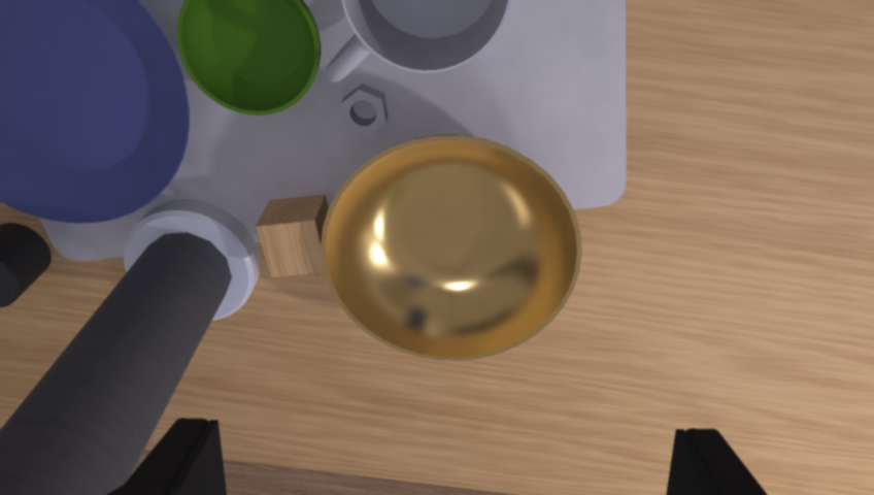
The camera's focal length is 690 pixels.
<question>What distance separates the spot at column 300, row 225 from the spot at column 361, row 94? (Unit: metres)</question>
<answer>0.09</answer>
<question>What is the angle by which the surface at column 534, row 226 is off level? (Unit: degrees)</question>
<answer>39</answer>
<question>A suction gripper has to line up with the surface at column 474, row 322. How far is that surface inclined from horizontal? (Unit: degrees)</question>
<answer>51</answer>
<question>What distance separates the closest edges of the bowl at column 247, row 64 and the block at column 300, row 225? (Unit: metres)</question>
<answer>0.07</answer>
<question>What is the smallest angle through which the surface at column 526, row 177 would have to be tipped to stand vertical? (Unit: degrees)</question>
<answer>41</answer>
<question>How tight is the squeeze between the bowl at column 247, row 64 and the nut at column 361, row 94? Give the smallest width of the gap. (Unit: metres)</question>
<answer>0.02</answer>
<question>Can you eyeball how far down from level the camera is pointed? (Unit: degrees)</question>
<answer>60</answer>
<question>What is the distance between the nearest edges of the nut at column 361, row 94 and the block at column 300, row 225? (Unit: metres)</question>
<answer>0.06</answer>
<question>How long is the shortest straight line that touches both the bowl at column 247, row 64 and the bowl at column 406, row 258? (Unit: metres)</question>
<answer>0.05</answer>
